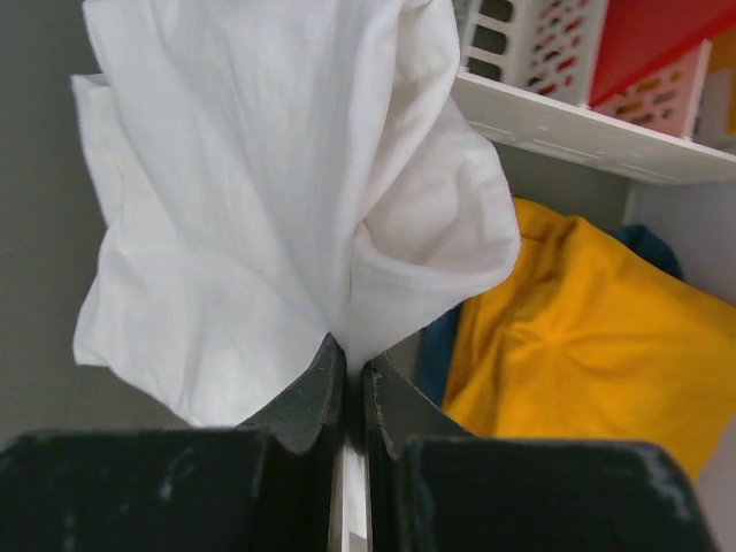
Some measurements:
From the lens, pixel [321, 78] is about 135 mm away.
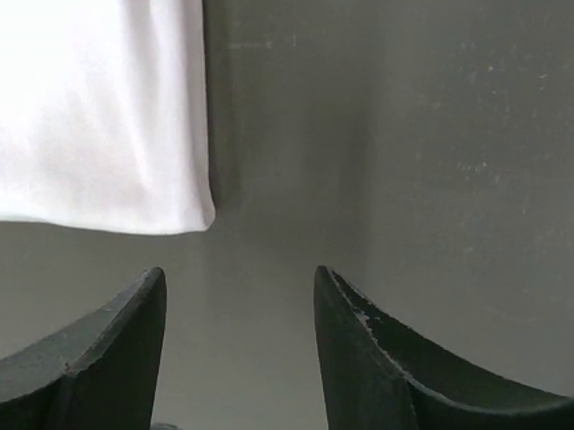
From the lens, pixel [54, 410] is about 61 mm away.
